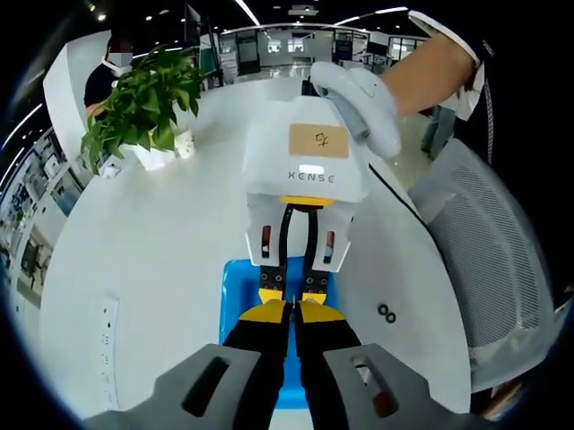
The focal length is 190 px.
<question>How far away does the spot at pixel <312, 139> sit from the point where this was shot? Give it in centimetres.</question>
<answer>Maybe 7.7 cm.</answer>
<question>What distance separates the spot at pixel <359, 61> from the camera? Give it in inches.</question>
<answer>It's about 141.7 in away.</answer>
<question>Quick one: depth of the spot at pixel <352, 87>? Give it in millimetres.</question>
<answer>Roughly 73 mm.</answer>
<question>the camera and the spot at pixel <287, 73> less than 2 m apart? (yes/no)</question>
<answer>no</answer>
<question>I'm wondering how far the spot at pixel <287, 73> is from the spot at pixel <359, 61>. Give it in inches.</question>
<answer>Roughly 80.3 in.</answer>
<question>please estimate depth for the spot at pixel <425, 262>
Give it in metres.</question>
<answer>Estimated at 0.242 m.</answer>
